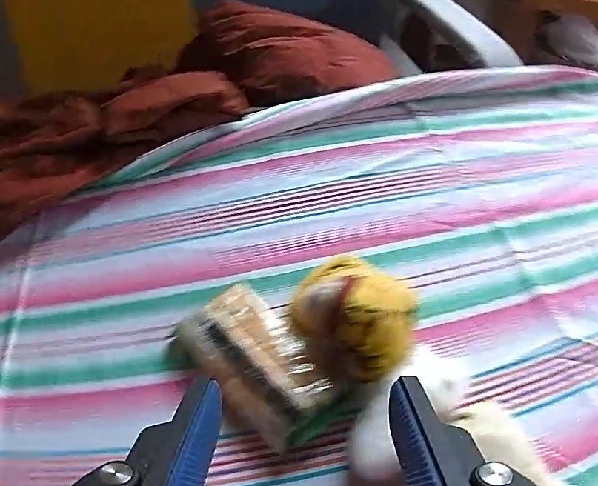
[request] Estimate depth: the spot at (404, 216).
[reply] The spot at (404, 216) sits about 329 millimeters away.
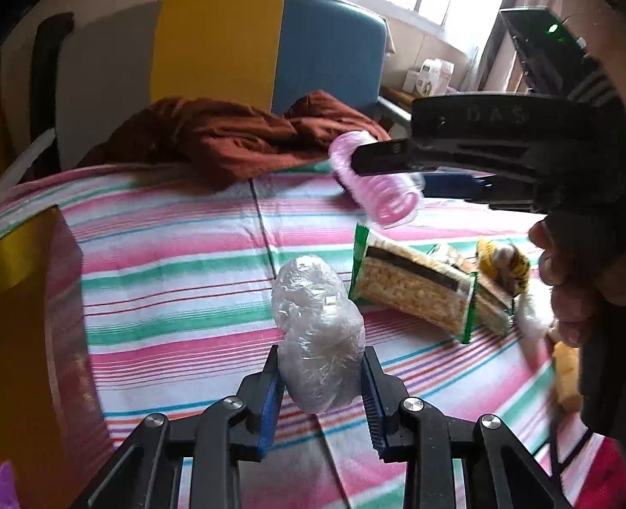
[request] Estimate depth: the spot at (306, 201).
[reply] The spot at (306, 201) sits about 265 millimeters away.
